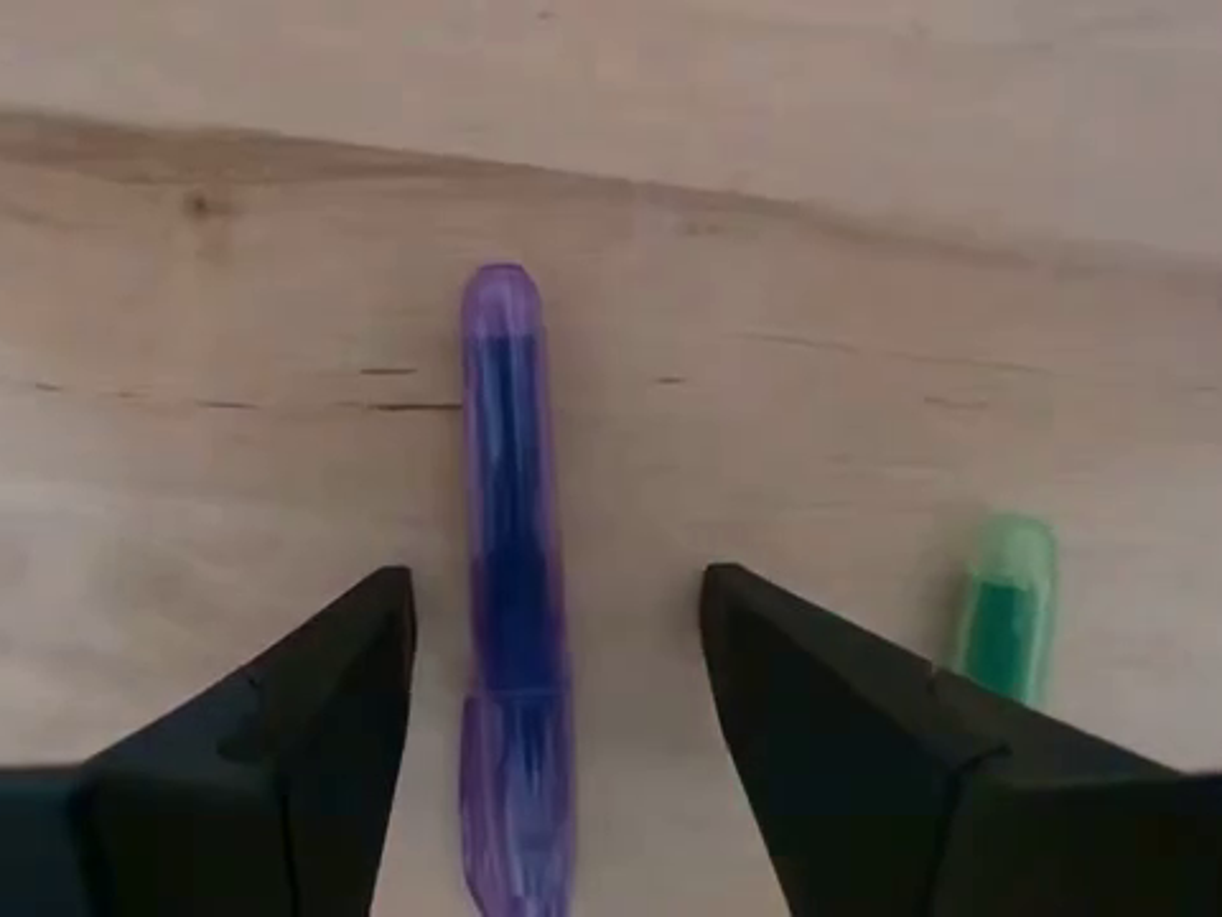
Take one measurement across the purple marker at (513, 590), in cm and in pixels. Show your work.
True span ≈ 1.1 cm
Edges: (472, 590), (561, 590)
Apparent span = 561 - 472 = 89 px
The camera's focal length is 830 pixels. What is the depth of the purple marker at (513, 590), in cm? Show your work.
Distance = focal length * true span / apparent span = 830 * 1.1 / 89 = 10.3 cm
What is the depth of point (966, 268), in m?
0.10
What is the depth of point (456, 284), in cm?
10.3
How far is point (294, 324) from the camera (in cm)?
10.3
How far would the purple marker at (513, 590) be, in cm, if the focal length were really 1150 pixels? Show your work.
Distance = focal length * true span / apparent span = 1150 * 1.1 / 89 = 14.2 cm
